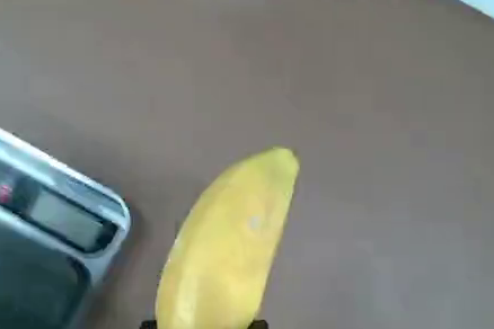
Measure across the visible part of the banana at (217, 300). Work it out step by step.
Physical size ≈ 3.4 cm
Edges: (157, 289), (258, 309)
Size in the image = √((258 - 157)² + (309 - 289)²) = 103 px
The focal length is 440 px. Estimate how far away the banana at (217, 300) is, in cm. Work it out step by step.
Depth = focal length · physical size / size in the image = 440 · 3.4 / 103 = 14.5 cm
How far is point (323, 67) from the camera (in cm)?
36.6
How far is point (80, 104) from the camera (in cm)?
35.4
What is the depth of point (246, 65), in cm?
36.3
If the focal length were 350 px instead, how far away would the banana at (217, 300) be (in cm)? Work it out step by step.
Depth = focal length · physical size / size in the image = 350 · 3.4 / 103 = 11.6 cm
